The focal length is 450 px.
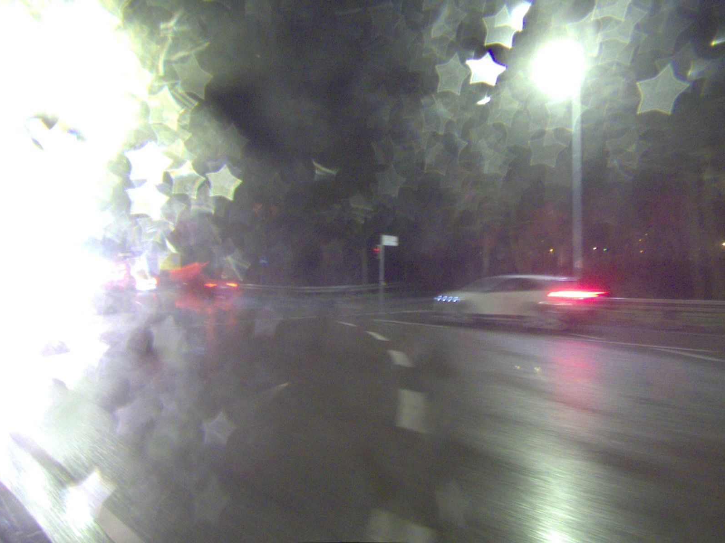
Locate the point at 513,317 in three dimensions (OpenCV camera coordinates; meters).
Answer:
(4.07, 1.22, 12.30)

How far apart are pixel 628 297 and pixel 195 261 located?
182ft

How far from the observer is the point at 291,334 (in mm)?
11175

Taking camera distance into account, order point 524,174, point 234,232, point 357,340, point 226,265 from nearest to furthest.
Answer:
point 357,340 → point 524,174 → point 234,232 → point 226,265

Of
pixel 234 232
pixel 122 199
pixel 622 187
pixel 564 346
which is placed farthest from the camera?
pixel 234 232

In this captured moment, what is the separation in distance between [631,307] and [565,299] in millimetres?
1493

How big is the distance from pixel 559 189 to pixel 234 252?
29.1m

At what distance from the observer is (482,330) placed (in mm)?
12506

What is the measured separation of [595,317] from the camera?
10.9 metres

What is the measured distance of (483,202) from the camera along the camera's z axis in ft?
73.0

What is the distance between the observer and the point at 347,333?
11.3m

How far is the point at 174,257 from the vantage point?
190 feet

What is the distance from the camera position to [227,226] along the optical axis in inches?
1544

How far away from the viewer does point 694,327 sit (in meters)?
11.8

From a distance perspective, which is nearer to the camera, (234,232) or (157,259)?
(234,232)

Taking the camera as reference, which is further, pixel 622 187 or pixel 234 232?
pixel 234 232

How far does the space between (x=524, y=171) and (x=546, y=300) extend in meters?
15.8

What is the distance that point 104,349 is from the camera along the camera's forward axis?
996cm

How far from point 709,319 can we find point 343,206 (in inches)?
726

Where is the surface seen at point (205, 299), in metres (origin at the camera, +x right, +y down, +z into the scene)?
(-8.18, 1.45, 23.47)

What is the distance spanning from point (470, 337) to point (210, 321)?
8.39m

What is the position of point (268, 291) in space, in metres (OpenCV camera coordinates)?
(-6.03, 1.27, 28.92)

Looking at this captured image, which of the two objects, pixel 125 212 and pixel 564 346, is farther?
pixel 125 212
